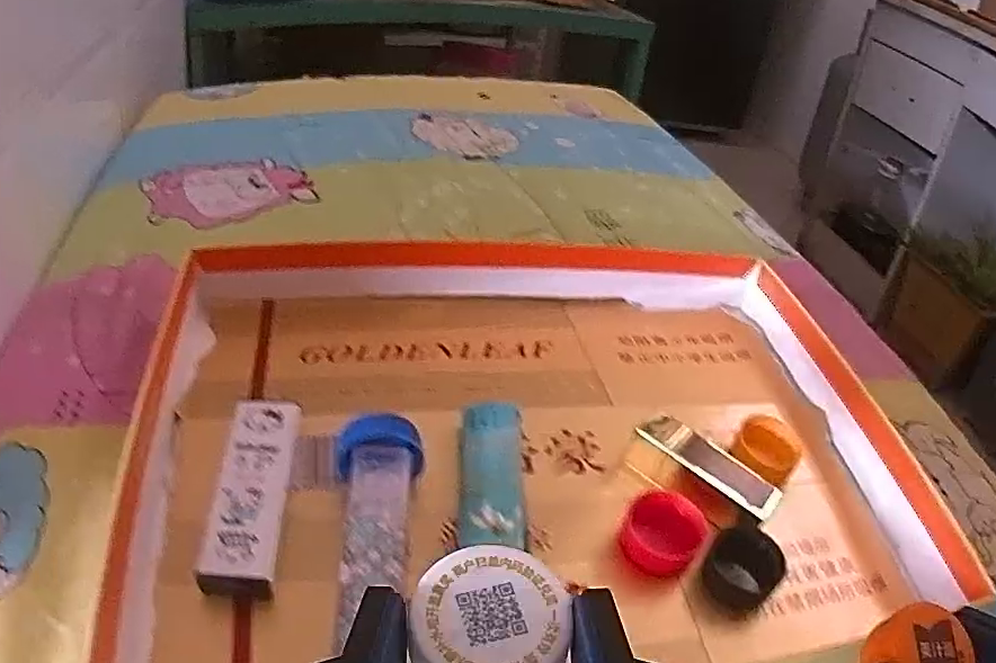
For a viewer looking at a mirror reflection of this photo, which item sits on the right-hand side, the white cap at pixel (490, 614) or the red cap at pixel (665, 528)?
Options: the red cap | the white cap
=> the white cap
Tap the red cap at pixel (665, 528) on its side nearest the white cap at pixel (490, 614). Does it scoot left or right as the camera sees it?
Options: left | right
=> right
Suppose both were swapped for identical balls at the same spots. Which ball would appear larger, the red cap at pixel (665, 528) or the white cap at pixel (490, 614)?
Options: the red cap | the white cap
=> the white cap
